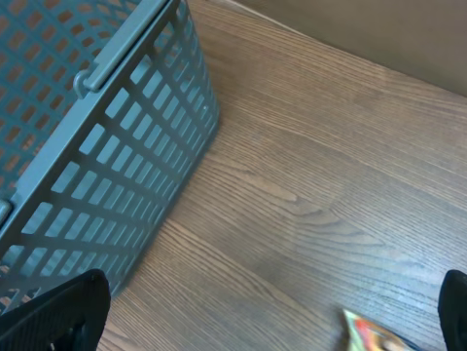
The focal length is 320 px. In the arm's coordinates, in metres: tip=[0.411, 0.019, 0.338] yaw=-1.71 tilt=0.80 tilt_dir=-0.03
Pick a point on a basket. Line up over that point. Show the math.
Basket: pixel (87, 110)
Spot straight below the gripper: (294, 289)
Gap right in the image ≈ -0.137 m
Gap up in the image ≈ 0.117 m
Image right, in the arm's axes = (cos(yaw), sin(yaw)) = (cos(-1.71), sin(-1.71)) = (-0.139, -0.990)
Image up, in the arm's axes = (-sin(yaw), cos(yaw)) = (0.990, -0.139)
Move = gap right × image right + gap up × image up = -0.137 × (-0.139, -0.990) + 0.117 × (0.990, -0.139) = (0.135, 0.119) m
New position = tip + move = (0.411, 0.019) + (0.135, 0.119) = (0.546, 0.138) m
Distance to move = √(0.135² + 0.119²) = 0.180 m
Already lined up (within 0.02 m)? 0.180 ≥ 0.02, so no
